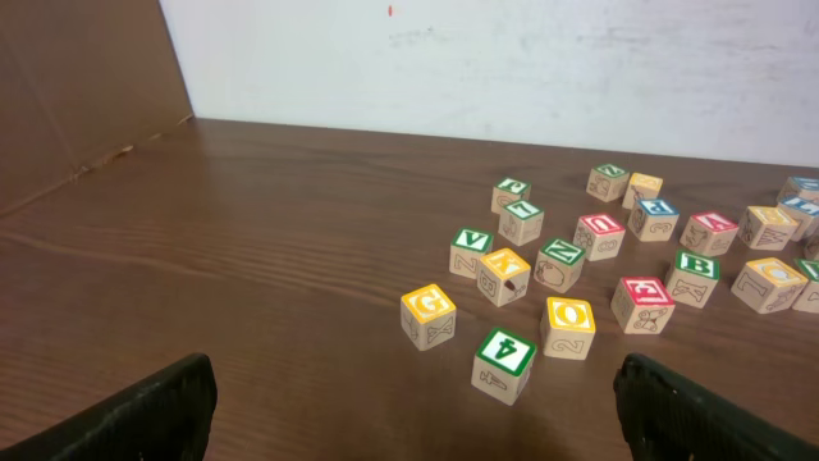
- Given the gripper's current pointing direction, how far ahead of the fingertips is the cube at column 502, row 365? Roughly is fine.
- 12 centimeters
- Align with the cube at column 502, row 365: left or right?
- right
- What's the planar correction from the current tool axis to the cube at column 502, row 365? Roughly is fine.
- 6 centimeters to the right / 11 centimeters down
